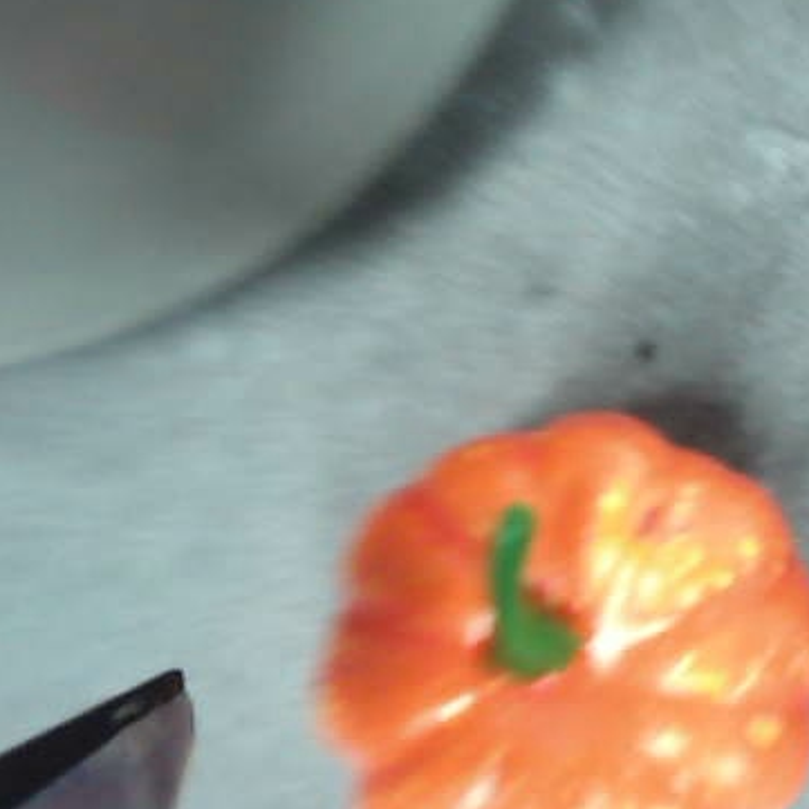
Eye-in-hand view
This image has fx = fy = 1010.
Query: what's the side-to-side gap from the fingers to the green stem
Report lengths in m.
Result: Left: 0.002 m.
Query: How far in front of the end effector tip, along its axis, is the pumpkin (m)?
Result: About 0.013 m.
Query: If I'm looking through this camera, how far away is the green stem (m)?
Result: About 0.145 m.
